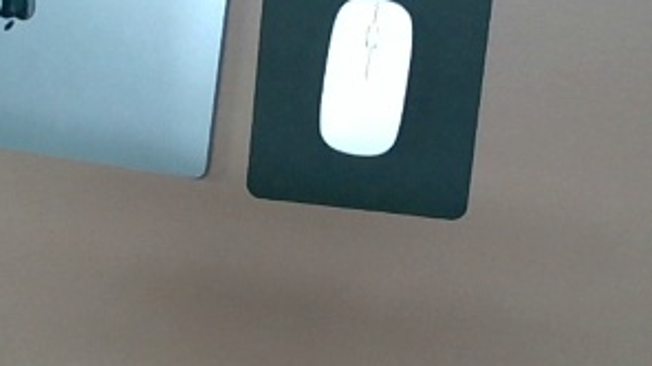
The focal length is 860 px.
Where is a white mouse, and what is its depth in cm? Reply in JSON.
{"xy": [373, 36], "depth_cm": 60.9}
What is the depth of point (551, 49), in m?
0.604
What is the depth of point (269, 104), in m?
0.625
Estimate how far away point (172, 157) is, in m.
0.630
